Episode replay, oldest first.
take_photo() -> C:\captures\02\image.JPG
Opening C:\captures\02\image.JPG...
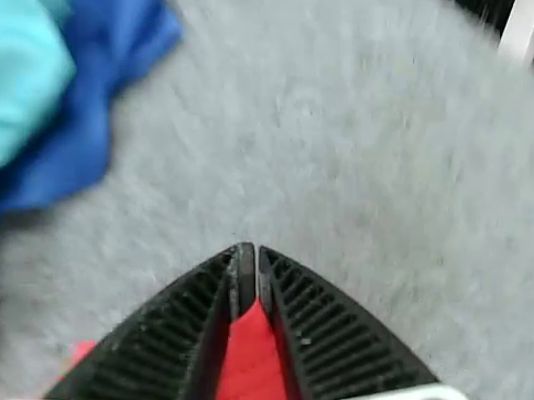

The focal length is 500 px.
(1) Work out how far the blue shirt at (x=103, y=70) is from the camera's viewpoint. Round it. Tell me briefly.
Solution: 27 cm, roughly.
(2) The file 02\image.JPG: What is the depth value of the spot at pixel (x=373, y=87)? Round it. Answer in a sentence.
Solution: It's 33 cm away.
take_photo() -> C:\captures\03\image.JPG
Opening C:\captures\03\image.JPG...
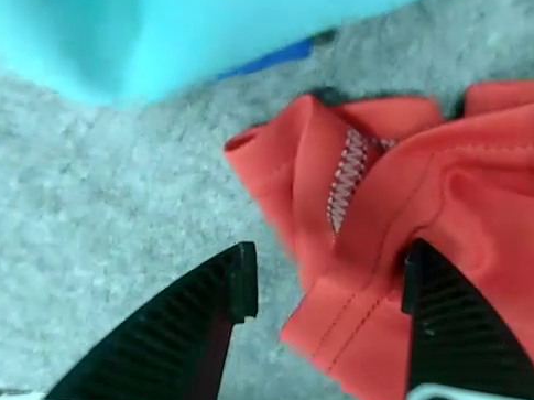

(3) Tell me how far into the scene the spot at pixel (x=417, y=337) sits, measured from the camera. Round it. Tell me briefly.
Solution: Close to 9 cm.
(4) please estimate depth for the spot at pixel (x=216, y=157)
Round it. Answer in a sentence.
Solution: The depth is 14 cm.
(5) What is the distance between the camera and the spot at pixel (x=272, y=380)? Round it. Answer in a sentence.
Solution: The camera is 20 cm from the spot at pixel (x=272, y=380).
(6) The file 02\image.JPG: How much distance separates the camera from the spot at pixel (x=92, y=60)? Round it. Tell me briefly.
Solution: Looks like 27 cm.
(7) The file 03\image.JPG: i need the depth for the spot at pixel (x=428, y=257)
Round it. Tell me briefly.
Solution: Depth: 12 cm.
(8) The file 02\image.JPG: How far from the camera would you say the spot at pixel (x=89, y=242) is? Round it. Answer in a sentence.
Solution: It's about 27 cm away.
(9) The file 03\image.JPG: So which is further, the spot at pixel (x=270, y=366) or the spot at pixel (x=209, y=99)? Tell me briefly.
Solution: The spot at pixel (x=270, y=366), I'd say.
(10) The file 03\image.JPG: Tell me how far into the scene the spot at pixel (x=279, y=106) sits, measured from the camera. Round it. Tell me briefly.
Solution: Approximately 13 cm.
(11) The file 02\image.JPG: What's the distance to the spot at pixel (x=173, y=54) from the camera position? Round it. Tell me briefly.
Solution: Roughly 29 cm from the viewpoint.
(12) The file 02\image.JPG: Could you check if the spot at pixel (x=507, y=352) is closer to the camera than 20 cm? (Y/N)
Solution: N.
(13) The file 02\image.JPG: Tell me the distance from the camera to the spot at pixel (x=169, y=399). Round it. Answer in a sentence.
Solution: That's 8 cm.
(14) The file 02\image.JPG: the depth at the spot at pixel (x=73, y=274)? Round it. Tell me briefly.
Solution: 27 cm from the camera.
